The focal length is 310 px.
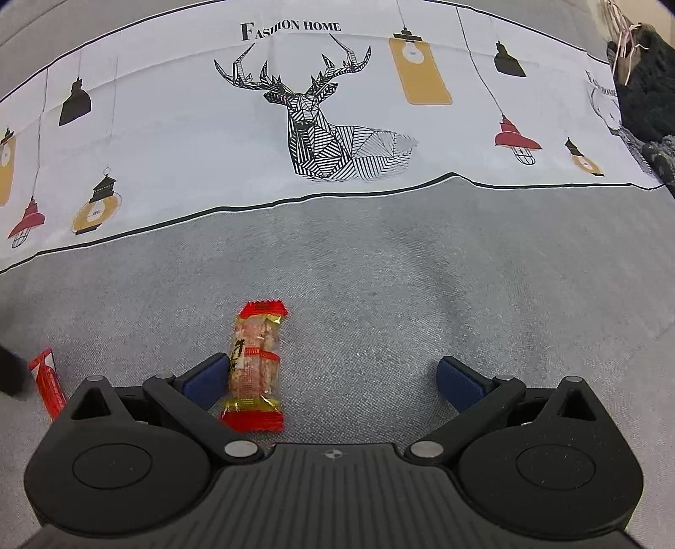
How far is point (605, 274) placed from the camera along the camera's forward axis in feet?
0.63

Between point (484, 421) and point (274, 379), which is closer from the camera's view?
point (484, 421)

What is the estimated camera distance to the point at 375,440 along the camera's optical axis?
0.12m

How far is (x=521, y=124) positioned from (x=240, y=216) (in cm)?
36.2

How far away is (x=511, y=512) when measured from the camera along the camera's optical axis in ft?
0.12

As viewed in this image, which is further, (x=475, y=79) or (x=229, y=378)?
(x=475, y=79)

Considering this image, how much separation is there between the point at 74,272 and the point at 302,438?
0.23 metres

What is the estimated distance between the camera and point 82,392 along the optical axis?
6.8 cm

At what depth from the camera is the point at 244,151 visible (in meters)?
0.27

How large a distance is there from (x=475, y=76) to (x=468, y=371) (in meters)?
0.40

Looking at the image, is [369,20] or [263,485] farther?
[369,20]

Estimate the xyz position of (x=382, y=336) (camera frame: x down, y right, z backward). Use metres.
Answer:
(0.027, 0.024, -0.161)

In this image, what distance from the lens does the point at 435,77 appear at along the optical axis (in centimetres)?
31.3

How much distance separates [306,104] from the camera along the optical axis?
0.933 feet

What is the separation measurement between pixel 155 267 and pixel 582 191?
0.45 meters

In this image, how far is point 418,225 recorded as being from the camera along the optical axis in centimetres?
22.5

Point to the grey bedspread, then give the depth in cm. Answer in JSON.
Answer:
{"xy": [380, 274], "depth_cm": 19.2}

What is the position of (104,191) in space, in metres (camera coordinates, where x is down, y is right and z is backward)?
(-0.096, -0.241, -0.256)

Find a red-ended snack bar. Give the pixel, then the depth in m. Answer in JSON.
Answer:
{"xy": [255, 365], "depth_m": 0.124}
